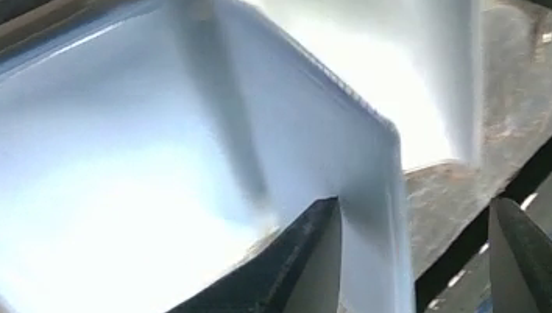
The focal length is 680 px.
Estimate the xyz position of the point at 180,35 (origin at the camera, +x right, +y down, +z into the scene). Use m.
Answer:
(-0.020, -0.026, 0.152)

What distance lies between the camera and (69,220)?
16.6cm

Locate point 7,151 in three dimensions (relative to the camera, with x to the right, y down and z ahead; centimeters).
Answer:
(-5.2, -0.1, 14.9)

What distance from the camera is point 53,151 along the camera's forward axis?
0.504ft

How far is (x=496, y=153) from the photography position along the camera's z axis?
28.7 centimetres

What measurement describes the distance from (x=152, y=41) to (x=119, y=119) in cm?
1.9

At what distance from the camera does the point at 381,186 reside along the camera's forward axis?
0.412ft

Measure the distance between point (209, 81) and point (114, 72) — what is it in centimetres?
2.2

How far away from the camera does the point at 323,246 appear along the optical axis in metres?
0.115

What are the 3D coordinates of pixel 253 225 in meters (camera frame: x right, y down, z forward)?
(-0.005, 0.019, 0.197)

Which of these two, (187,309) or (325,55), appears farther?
(325,55)

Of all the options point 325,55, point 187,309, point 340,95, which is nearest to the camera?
point 187,309

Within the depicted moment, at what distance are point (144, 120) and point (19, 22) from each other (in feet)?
0.110

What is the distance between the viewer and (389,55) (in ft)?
0.592

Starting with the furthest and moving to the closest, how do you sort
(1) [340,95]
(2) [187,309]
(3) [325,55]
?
(3) [325,55] → (1) [340,95] → (2) [187,309]

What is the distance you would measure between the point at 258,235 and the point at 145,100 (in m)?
0.060

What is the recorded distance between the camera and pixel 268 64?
143 millimetres

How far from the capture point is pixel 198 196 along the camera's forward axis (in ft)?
0.595

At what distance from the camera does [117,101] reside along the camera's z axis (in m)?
0.154

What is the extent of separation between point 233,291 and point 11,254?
0.085m

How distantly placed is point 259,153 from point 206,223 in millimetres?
25
